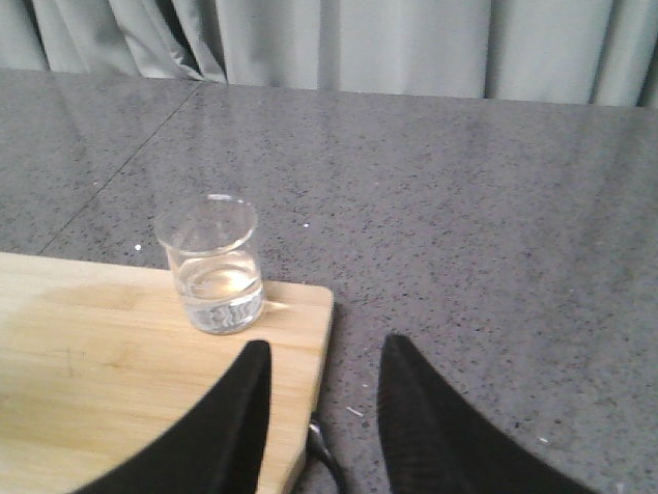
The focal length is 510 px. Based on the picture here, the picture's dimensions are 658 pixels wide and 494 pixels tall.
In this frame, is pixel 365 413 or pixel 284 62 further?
pixel 284 62

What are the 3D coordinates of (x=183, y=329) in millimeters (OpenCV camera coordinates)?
(-78, 44, 276)

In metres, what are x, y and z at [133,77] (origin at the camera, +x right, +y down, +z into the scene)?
(-0.235, -0.203, 0.610)

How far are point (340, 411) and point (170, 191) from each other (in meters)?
0.246

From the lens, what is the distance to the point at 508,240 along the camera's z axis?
0.362 m

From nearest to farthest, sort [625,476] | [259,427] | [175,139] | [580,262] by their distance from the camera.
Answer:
[259,427]
[625,476]
[580,262]
[175,139]

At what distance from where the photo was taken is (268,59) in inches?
22.82

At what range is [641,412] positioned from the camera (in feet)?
0.834

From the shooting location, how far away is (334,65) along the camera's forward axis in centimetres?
58.8

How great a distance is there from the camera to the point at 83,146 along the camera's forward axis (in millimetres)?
476

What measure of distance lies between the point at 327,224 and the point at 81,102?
35.0 centimetres

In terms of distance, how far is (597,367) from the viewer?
10.86 inches

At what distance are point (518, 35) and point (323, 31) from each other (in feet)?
0.678

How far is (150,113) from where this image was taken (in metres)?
0.532

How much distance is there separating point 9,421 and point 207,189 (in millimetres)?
228

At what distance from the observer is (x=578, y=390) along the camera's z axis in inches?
10.43

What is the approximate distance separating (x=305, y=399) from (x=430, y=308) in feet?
0.348

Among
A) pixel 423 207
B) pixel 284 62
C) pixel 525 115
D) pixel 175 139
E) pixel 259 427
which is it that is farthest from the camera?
pixel 284 62

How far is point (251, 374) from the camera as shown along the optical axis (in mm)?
94

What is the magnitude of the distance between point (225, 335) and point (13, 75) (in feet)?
1.771

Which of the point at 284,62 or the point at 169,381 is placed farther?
the point at 284,62

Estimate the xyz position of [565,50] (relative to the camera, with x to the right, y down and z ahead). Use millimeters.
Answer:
(240, -200, 514)

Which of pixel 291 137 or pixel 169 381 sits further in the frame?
pixel 291 137
